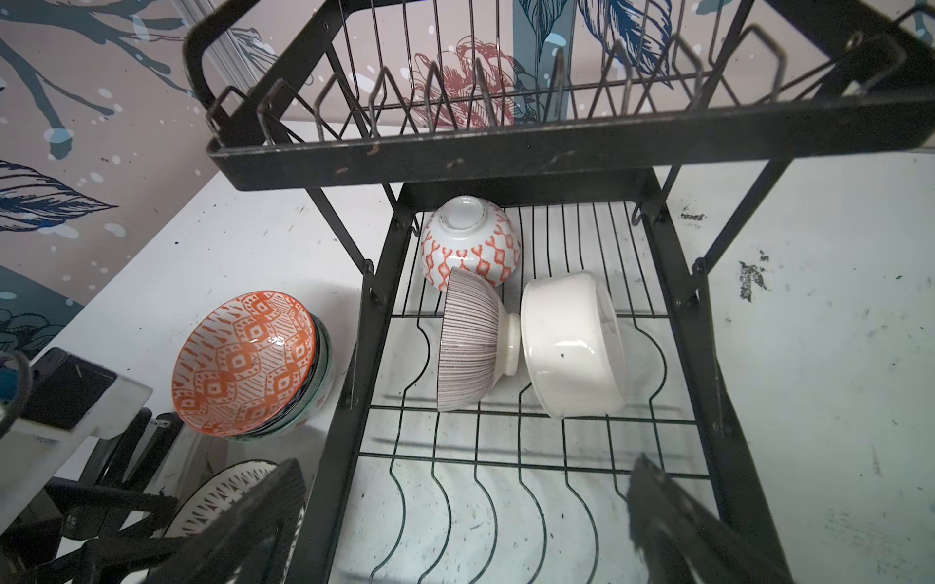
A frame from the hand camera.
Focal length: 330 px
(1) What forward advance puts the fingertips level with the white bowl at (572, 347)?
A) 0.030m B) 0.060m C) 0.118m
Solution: C)
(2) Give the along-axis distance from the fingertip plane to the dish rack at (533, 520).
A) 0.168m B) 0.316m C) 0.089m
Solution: C)
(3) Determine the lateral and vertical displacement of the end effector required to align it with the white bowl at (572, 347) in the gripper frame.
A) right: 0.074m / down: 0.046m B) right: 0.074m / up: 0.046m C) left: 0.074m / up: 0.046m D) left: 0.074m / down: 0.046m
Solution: A)
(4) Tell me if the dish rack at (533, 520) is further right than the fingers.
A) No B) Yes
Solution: B)
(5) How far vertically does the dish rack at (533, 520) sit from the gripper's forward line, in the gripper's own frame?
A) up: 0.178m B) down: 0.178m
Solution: B)
